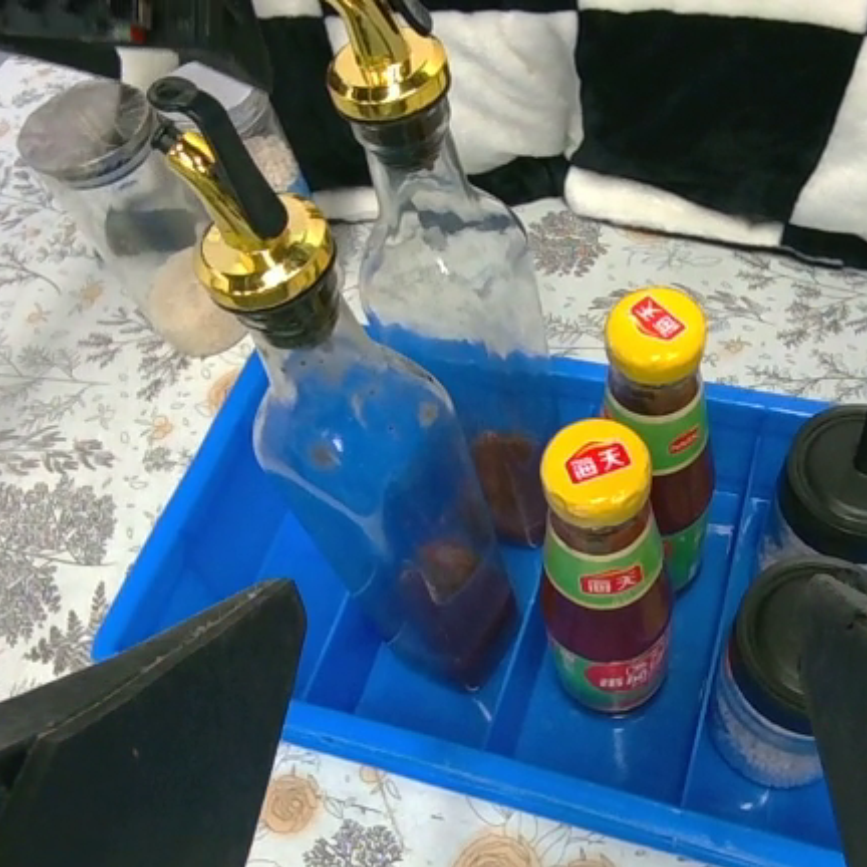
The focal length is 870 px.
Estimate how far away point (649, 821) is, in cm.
31.1
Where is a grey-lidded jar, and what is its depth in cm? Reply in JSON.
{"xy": [861, 490], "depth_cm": 33.3}
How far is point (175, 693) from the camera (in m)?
0.102
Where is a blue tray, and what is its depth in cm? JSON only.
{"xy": [679, 811], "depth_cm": 31.2}
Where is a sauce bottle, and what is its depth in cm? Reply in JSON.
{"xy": [607, 597], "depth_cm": 29.6}
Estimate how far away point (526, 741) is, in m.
0.407
